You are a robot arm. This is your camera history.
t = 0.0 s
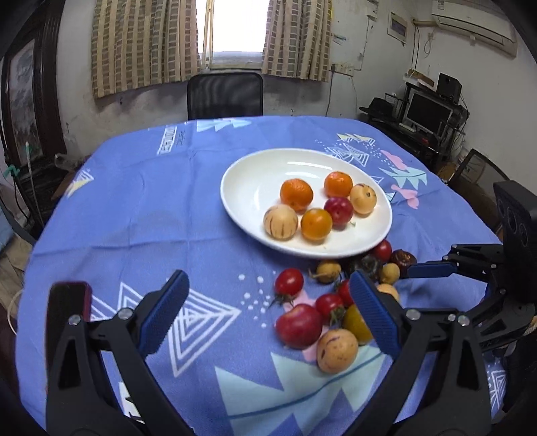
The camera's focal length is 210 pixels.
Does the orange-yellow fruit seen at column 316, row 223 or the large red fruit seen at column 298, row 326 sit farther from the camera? the orange-yellow fruit
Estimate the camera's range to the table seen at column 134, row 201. 10.9 inches
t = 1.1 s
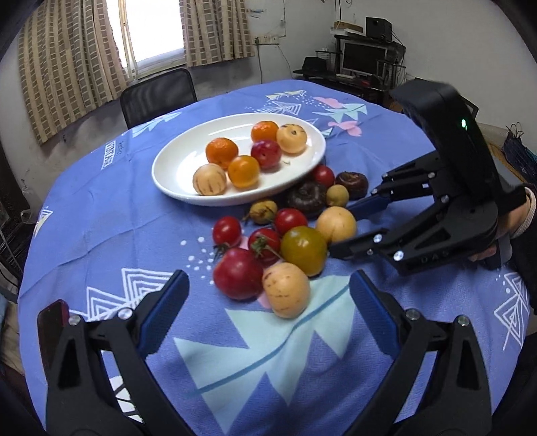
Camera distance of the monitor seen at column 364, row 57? 47.6 inches
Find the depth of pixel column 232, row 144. 10.4 inches
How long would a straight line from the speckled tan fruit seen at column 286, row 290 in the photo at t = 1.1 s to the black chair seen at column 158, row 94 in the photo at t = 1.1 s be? 46.8 inches
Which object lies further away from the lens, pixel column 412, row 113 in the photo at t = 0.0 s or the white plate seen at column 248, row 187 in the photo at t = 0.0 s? pixel column 412, row 113 in the photo at t = 0.0 s
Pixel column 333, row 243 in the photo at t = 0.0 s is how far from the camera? 9.8 inches
